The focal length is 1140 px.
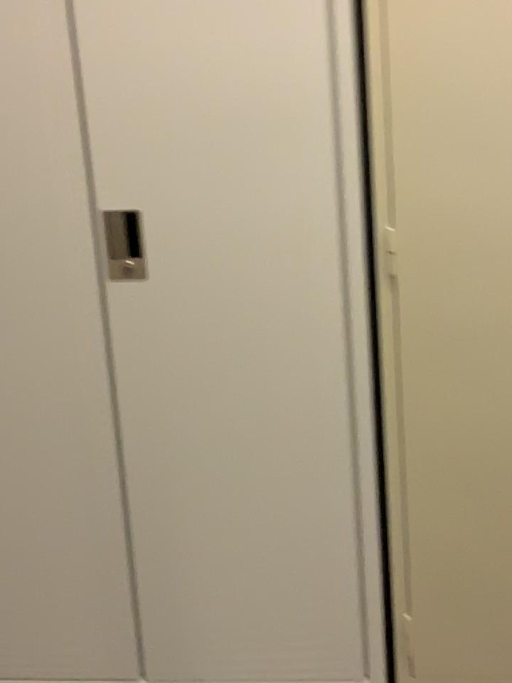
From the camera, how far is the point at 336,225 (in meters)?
2.05

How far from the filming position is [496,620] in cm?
228

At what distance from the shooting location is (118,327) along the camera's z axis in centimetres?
218

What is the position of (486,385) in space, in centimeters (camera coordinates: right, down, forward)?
(43, 8, 213)

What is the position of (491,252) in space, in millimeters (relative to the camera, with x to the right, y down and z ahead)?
(427, -161, 2041)

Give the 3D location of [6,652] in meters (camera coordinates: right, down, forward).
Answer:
(-0.51, 0.63, 2.44)

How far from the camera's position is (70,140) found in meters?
2.08

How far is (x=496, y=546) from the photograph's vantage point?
223 centimetres

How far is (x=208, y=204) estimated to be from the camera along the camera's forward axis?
2.08 meters

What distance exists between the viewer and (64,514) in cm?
233

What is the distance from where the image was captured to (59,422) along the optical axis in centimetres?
226

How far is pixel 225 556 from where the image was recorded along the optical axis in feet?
7.54
